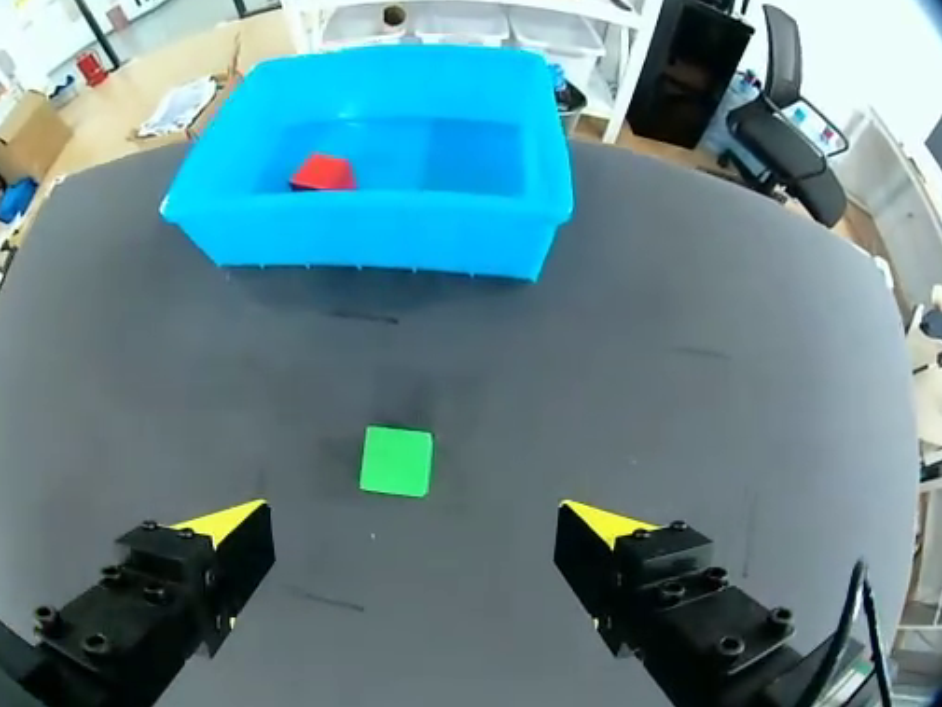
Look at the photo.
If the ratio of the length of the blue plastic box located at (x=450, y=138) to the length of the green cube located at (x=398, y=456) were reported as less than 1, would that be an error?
Yes
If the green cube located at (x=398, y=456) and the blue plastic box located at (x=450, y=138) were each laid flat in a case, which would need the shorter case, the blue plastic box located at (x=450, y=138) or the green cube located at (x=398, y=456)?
The green cube
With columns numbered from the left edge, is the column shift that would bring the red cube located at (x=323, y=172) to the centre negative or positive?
Positive
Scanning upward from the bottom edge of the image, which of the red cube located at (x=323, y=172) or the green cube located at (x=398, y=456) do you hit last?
The red cube
